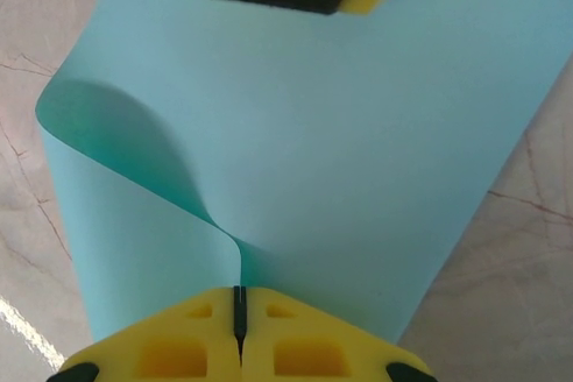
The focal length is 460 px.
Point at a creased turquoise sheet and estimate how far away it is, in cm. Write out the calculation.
Position in the image: (341, 142)
Opposite edges: (64, 224), (567, 57)
Span in the image = sqrt((567 - 64)^2 + (224 - 57)^2) = 530 px
True span: about 11.2 cm
Distance from the camera = focal length * true span / span in the image = 460 * 11.2 / 530 = 9.7 cm
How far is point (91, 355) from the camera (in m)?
0.065
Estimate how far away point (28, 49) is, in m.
0.123
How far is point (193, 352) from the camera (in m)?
0.070
